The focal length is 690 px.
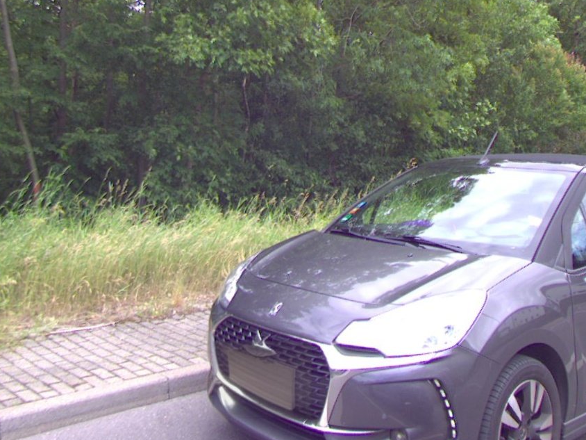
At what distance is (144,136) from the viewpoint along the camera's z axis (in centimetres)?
1345

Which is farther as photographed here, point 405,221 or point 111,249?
point 111,249

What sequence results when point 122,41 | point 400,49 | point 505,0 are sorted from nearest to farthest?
point 122,41 → point 400,49 → point 505,0

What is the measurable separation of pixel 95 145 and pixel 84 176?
361 cm

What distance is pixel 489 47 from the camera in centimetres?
1774

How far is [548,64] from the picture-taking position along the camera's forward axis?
710 inches

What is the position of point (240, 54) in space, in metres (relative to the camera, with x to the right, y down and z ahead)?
(-0.90, -2.71, 11.56)

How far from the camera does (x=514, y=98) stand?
18.3 meters

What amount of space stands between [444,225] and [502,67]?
1497cm

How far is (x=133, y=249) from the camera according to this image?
6034 mm

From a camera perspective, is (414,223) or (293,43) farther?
(293,43)

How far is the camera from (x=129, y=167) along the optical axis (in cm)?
1559

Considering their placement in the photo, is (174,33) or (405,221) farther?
(174,33)

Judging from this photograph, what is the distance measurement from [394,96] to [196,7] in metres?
4.99

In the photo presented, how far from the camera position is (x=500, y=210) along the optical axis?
523 centimetres

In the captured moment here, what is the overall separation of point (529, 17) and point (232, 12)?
32.5ft

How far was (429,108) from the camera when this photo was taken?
16723 millimetres

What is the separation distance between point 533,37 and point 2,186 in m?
14.3

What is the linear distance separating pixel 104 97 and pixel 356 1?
20.0ft

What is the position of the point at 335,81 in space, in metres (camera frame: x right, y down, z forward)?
(0.97, -3.05, 15.61)

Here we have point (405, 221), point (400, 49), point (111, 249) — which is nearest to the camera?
point (405, 221)

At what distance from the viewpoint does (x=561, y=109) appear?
18.1 meters

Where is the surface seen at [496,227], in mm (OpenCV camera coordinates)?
(1358, 41, 4713)
